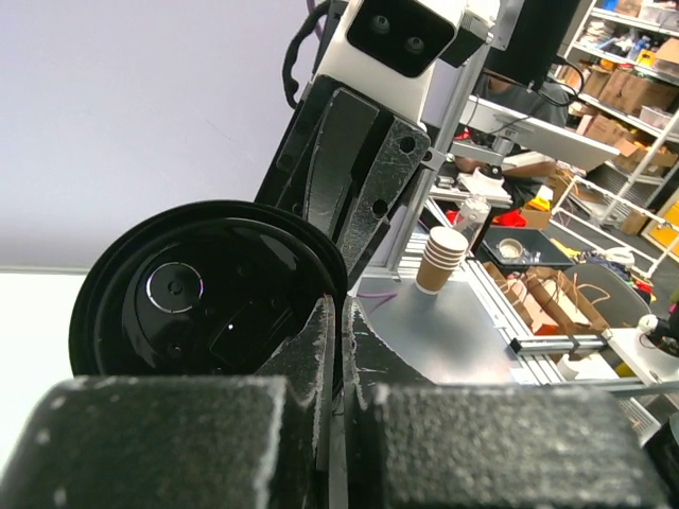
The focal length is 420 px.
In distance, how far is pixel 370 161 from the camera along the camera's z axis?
0.204m

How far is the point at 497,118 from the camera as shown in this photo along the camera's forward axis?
103.7cm

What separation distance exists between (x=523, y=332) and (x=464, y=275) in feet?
0.703

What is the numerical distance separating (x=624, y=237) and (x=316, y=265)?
4574mm

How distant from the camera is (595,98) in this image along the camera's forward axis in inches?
154.53

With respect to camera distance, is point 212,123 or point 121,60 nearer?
point 121,60

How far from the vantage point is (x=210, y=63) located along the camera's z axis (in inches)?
26.76

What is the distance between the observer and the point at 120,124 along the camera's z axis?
70.6 centimetres

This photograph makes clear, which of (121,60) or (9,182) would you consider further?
(9,182)

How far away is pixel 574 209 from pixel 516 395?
4.760m

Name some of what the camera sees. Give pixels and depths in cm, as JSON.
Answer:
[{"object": "lid", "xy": [202, 306], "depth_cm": 16.3}]

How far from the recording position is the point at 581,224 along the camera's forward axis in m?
3.875

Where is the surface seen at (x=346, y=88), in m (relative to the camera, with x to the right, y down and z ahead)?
(0.002, -0.081, 0.199)

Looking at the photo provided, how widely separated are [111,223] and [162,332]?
2.513 ft

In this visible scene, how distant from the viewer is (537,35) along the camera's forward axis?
0.867 m

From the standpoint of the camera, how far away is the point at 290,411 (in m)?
0.042

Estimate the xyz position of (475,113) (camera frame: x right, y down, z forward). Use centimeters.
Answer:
(33.9, -36.8, 105.6)

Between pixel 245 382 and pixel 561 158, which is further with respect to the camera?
pixel 561 158
